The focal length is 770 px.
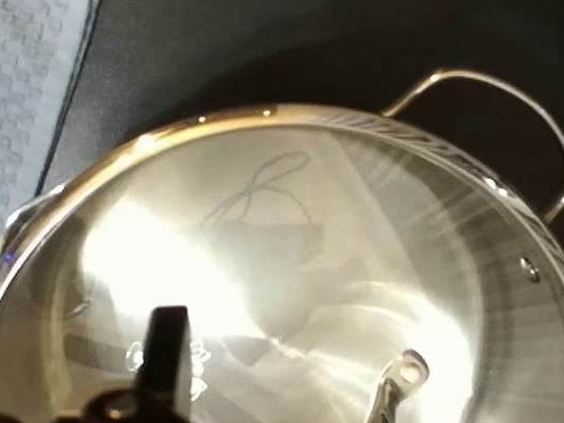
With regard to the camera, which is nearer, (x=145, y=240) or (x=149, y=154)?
(x=149, y=154)

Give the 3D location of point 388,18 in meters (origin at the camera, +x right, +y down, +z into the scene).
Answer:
(0.053, -0.095, 0.391)

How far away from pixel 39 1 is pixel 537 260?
25.8 cm

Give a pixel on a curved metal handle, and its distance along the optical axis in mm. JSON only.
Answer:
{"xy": [384, 421], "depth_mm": 266}

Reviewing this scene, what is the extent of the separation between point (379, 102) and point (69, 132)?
0.515 ft

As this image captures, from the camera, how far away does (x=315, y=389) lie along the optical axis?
426 mm

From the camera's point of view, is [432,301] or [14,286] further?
[432,301]

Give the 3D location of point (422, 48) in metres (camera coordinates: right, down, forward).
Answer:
(0.070, -0.081, 0.395)

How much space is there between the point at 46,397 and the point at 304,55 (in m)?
0.220

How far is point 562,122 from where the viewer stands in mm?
407

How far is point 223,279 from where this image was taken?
410mm

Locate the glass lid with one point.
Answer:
[308, 226]

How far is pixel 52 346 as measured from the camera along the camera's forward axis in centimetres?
40.2

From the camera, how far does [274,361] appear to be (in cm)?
42.1

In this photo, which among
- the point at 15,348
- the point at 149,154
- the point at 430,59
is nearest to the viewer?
the point at 149,154

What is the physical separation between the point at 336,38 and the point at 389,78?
3.4 cm

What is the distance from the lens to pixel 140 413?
11.3 centimetres

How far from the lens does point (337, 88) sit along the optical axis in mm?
395

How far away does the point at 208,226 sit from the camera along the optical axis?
0.404 meters
